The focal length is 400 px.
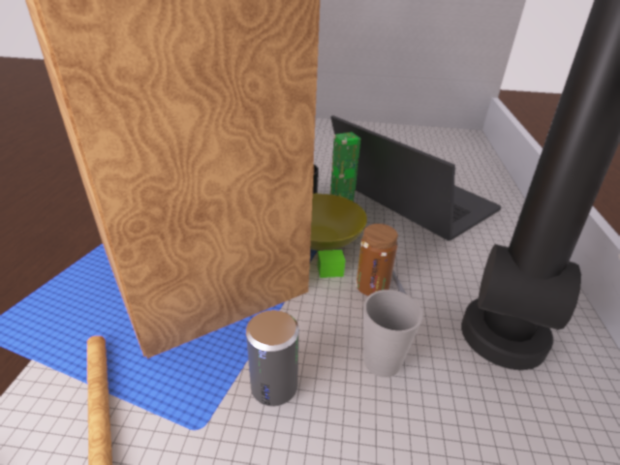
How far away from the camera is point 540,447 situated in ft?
1.680

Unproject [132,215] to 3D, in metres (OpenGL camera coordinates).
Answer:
(-0.210, 0.020, -0.477)

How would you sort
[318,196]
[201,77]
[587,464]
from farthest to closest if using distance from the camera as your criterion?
[318,196], [587,464], [201,77]

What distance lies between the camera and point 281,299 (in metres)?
0.702

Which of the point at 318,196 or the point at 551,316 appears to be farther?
the point at 318,196

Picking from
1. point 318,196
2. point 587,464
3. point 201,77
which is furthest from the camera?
point 318,196

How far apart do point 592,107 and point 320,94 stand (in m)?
1.102

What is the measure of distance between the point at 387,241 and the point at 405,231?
10.50 inches

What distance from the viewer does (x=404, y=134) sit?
4.602 feet

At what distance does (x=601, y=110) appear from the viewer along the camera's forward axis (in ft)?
1.493

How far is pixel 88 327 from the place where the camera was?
2.124ft

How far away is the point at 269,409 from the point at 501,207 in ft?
2.451

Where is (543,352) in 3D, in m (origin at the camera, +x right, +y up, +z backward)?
(0.344, -0.176, -0.595)

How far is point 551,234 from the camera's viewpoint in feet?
1.708

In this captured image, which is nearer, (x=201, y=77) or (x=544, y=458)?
(x=201, y=77)

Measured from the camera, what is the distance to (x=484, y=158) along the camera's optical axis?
1253 mm

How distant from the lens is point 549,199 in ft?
1.674

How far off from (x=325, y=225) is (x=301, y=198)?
11.90 inches

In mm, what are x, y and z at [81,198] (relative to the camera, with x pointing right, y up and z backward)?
(-1351, 204, -2395)

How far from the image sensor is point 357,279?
726 millimetres

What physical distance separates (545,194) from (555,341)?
28.5 cm

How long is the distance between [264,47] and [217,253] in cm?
27.7

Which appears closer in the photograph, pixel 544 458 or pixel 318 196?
pixel 544 458
